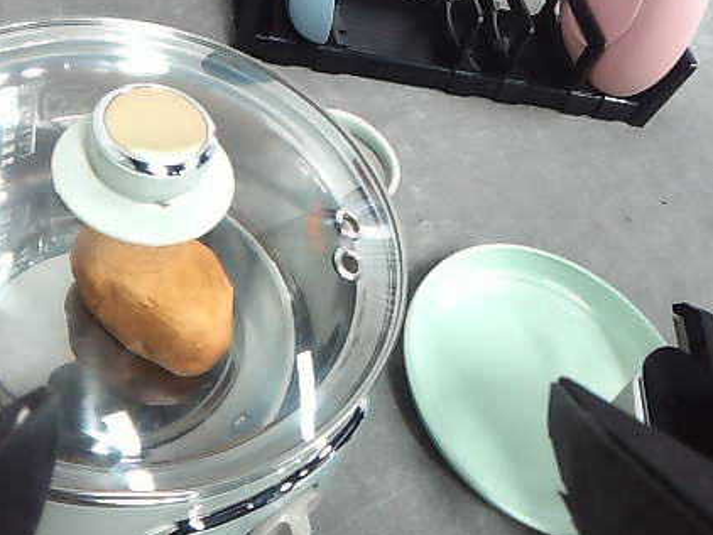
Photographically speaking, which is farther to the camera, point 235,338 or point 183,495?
point 235,338

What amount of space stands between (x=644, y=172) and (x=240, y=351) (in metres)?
0.46

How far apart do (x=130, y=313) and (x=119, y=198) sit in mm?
87

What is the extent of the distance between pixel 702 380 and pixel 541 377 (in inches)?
7.43

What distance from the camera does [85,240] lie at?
35.8 centimetres

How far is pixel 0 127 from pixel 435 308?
0.988 feet

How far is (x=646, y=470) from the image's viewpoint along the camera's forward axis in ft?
0.33

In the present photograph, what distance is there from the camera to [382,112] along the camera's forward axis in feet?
2.10

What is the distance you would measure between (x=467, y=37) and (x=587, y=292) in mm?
242

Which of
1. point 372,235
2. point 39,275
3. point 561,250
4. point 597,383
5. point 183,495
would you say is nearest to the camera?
point 183,495

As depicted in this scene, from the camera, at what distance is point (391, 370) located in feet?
1.64

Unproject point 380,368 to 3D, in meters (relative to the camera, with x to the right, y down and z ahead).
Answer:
(0.010, 0.043, 0.327)

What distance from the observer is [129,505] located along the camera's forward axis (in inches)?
10.30

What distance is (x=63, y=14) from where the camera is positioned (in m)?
0.57

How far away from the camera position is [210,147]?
29.4 cm

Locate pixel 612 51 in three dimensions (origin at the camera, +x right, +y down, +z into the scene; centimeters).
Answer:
(22.1, -18.7, 66.7)

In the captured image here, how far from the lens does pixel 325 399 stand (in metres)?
0.32

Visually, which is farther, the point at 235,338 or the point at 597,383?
the point at 597,383

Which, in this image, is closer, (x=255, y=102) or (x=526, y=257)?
(x=255, y=102)

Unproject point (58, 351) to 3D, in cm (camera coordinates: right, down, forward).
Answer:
(-15.0, 4.3, 38.4)

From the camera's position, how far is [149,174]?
0.27 m

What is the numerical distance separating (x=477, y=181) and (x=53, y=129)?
0.35m

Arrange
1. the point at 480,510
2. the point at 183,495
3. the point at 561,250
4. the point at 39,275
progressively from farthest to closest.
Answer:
the point at 561,250, the point at 480,510, the point at 39,275, the point at 183,495
